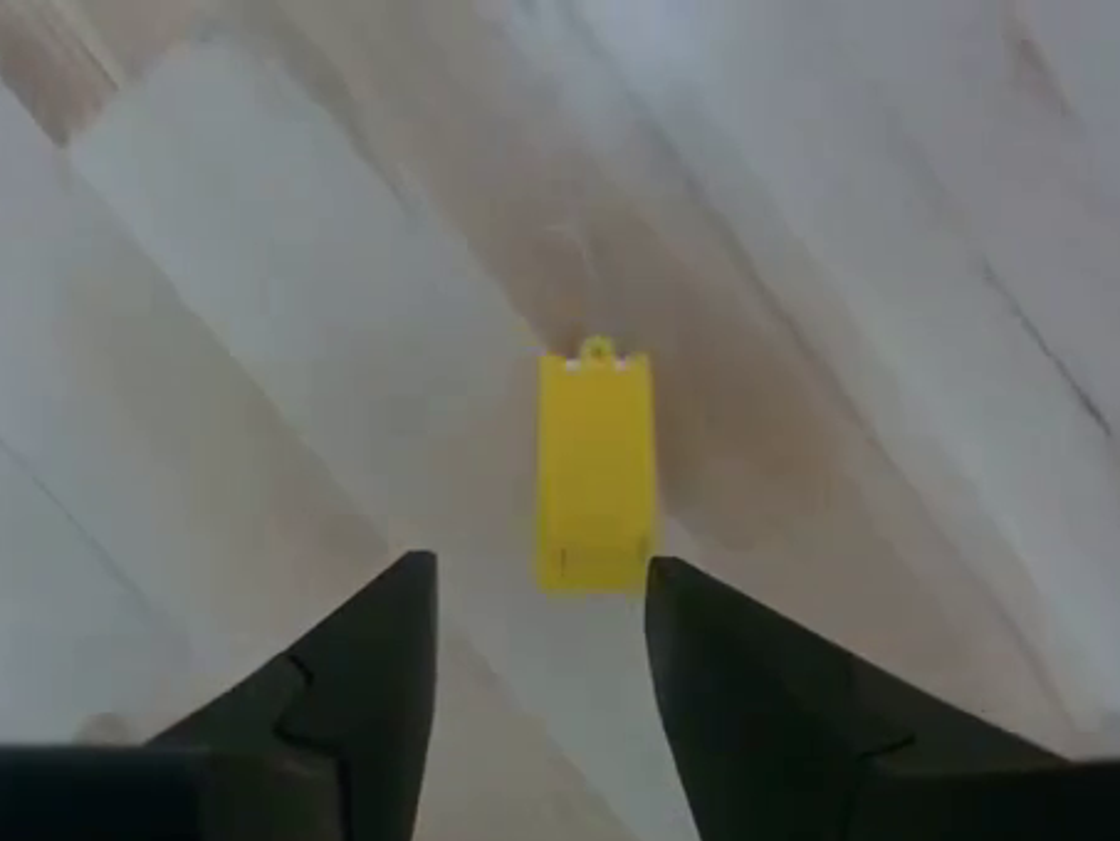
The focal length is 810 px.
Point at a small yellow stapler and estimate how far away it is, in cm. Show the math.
Position in the image: (594, 471)
Opposite edges: (535, 465), (653, 465)
Apparent span = 653 - 535 = 118 px
True span ≈ 1.7 cm
Distance from the camera = focal length · true span / apparent span = 810 · 1.7 / 118 = 11.7 cm
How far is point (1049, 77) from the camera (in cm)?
12.4
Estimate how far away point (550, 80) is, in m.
0.127
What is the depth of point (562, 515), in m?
0.115
